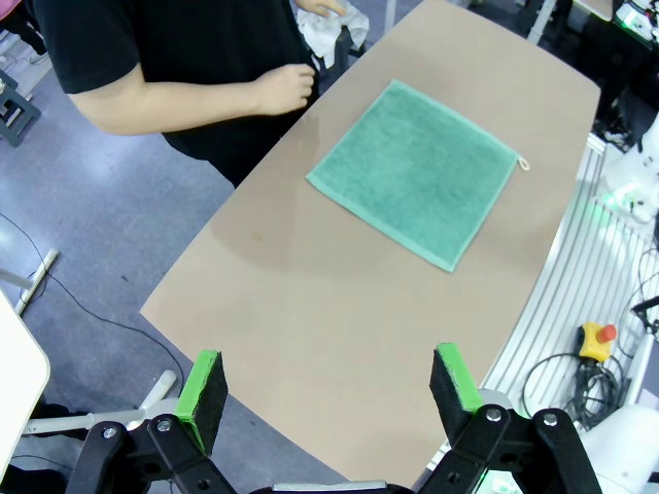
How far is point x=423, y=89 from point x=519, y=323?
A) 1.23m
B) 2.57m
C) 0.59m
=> C)
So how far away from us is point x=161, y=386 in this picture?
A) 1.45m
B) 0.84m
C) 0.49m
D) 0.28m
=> A)
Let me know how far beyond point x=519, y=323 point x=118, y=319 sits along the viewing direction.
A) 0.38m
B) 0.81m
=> B)
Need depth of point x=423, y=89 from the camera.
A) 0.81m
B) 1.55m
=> A)
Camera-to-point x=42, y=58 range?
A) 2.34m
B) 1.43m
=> A)
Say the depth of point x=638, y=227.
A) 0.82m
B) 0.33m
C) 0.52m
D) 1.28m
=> A)
